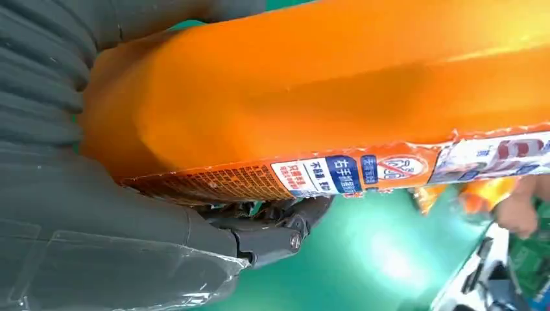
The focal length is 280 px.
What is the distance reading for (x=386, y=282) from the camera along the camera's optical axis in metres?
0.483

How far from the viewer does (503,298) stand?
1.008m

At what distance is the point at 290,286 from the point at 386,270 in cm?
22.3

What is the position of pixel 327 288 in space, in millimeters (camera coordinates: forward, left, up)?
(376, -70, -177)

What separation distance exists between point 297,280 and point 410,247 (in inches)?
10.58

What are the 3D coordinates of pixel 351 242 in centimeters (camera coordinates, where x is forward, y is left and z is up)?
(37.6, -10.2, -11.5)

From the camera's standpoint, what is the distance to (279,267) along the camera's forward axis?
304mm

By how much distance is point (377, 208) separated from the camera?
1.276ft

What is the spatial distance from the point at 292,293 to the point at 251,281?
7.5cm

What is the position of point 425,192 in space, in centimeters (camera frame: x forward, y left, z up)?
(44.0, -23.6, -5.6)

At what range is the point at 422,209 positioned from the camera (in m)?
0.458

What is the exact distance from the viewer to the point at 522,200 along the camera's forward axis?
0.593 m

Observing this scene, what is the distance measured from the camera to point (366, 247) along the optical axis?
1.315ft

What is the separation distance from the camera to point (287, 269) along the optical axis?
31.4cm

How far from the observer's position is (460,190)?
0.537 metres
